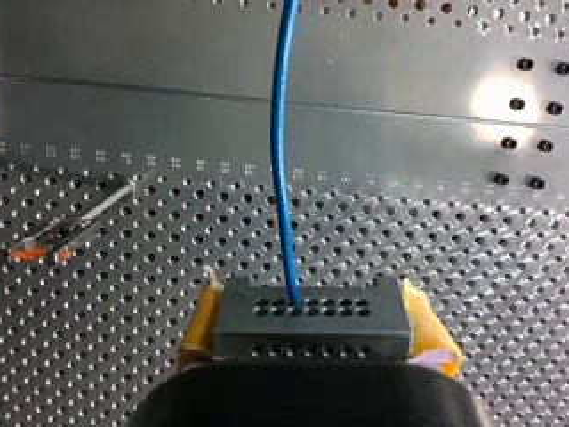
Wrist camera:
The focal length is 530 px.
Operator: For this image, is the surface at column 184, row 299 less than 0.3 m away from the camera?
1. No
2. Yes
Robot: 1.
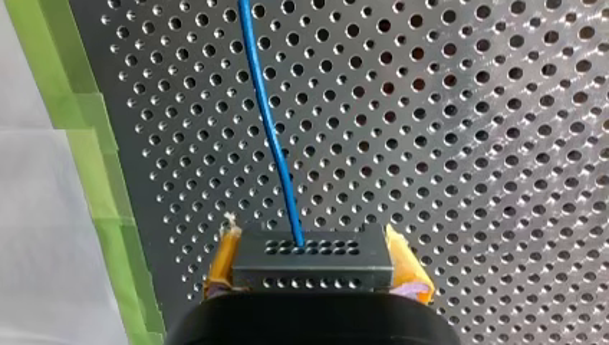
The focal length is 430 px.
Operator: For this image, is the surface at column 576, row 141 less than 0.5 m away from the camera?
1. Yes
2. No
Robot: 1.
